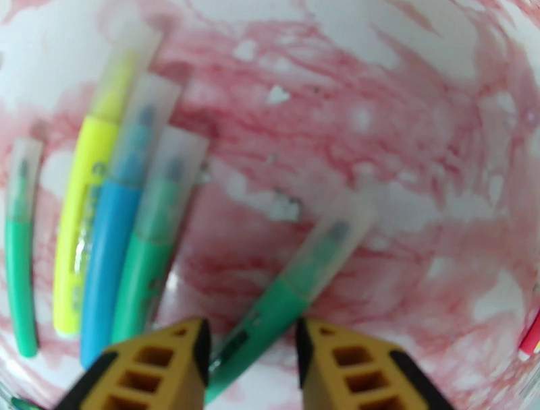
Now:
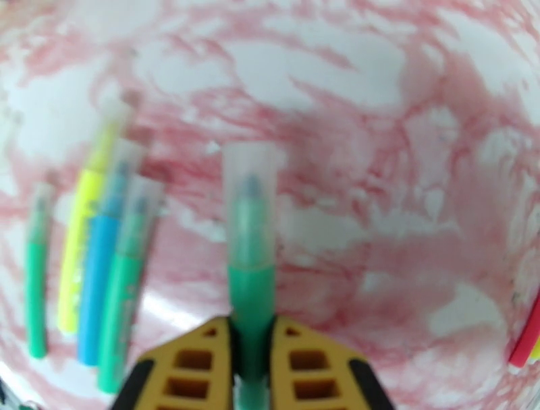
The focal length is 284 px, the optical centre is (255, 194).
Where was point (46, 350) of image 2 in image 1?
[37, 346]
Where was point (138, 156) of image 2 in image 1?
[169, 100]
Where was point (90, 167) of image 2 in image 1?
[96, 115]
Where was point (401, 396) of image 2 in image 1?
[437, 380]
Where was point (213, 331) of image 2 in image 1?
on the gripper
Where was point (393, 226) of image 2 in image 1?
[463, 209]
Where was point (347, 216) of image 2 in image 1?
[425, 194]
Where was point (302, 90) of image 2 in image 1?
[385, 43]
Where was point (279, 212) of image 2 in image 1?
[358, 184]
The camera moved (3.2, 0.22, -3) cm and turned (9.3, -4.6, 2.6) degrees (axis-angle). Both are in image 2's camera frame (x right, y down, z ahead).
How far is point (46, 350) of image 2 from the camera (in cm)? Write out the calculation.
Match in image 1: (37, 346)
Lens distortion: too large to triangulate
Depth ≈ 13.0 cm
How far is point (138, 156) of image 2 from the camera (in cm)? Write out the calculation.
Match in image 1: (169, 100)
Lens distortion: too large to triangulate
Depth ≈ 11.9 cm
